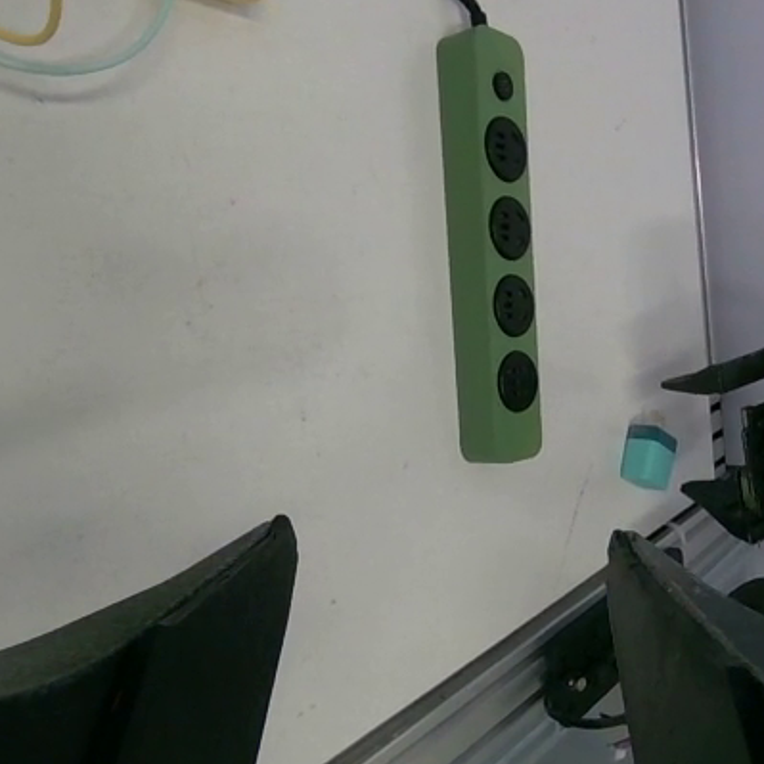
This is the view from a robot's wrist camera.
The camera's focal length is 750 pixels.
Question: How long is the green power strip from one end to the other?
Answer: About 24.6 cm, I think.

